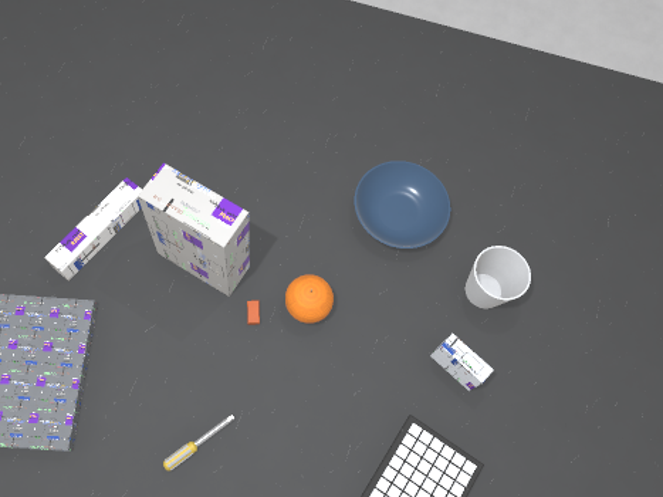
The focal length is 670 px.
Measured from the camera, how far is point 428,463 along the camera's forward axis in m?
1.023

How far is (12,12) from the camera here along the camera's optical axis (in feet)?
4.138

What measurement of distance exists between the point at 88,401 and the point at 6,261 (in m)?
0.277

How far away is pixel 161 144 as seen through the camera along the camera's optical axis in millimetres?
1191

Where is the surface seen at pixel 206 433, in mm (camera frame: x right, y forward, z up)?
(-190, 1006, -280)

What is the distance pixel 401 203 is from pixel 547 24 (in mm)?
1398

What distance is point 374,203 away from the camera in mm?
1188

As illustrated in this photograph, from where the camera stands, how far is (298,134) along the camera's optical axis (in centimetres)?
122.9

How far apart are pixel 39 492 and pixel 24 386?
0.504 ft

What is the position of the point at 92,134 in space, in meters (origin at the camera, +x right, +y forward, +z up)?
(-0.432, 1.183, 0.207)

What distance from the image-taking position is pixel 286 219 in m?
1.163

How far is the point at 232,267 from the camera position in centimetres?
100.5

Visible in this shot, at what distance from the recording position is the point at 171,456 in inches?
38.84

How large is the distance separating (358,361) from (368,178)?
0.317 metres
